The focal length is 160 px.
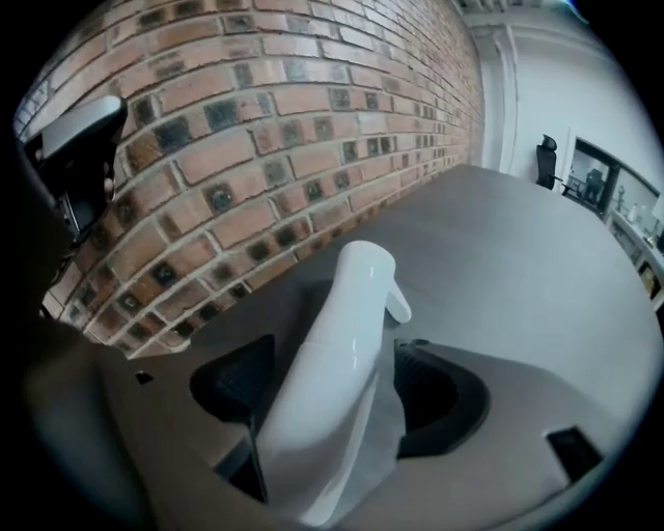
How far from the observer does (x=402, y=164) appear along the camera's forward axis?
1.465ft

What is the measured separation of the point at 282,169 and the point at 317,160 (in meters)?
0.078

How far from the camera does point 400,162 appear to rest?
0.440 meters

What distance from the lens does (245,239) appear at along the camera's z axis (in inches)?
10.41

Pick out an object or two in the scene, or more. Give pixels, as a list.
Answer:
- bottle (342,354)

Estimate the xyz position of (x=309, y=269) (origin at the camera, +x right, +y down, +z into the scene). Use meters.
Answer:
(-0.033, 0.009, 0.216)

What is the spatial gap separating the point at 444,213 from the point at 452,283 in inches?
7.40

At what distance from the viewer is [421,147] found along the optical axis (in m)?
0.478

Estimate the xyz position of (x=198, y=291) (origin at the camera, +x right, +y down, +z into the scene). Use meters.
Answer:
(-0.256, 0.056, 0.242)

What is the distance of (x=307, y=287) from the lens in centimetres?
19.0

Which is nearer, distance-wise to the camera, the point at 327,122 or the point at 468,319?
the point at 468,319

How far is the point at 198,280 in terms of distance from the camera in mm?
235

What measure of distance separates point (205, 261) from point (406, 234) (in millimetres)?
343

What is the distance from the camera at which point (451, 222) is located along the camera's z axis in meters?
0.237

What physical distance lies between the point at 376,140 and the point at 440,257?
353mm

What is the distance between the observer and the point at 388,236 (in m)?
0.238

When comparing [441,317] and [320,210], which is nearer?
[441,317]

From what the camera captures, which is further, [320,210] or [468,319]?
[320,210]
